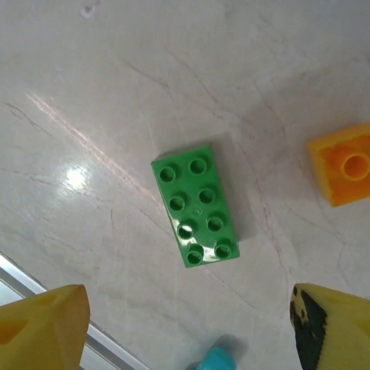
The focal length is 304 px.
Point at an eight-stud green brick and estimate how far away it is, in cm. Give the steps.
Location: (195, 204)
Opposite edges: (180, 151), (210, 263)
Apparent span = sqrt((210 - 180)^2 + (263 - 151)^2) = 116 px
True span ≈ 6.3 cm
Depth = focal length * true span / apparent span = 304 * 6.3 / 116 = 16.5 cm
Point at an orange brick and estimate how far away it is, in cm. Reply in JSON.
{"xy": [352, 164], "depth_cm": 14.6}
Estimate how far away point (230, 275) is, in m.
0.190
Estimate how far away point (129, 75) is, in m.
0.163
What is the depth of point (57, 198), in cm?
19.0
